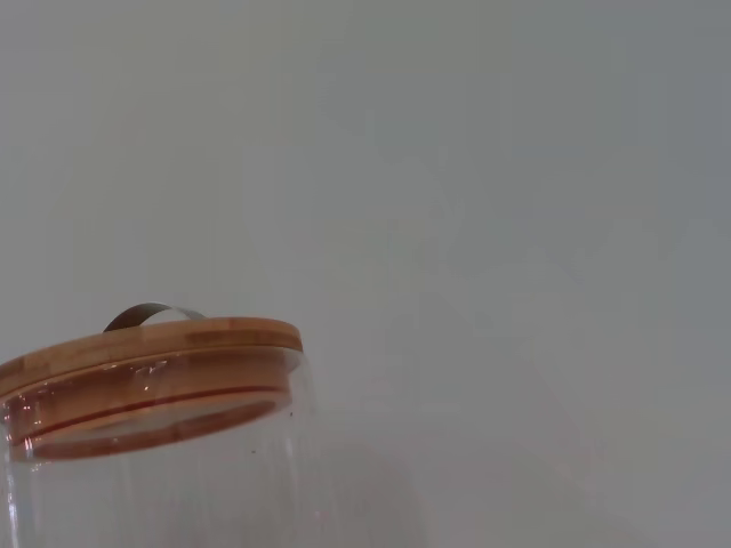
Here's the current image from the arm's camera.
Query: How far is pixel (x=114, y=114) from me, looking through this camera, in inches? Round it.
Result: 22 in
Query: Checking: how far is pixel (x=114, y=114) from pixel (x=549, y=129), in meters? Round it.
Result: 0.33 m
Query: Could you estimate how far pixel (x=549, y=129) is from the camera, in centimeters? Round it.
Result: 46 cm
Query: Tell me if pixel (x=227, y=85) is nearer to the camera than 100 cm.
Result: yes
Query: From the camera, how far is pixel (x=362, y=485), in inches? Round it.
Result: 17 in
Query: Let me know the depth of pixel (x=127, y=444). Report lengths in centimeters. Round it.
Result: 38 cm
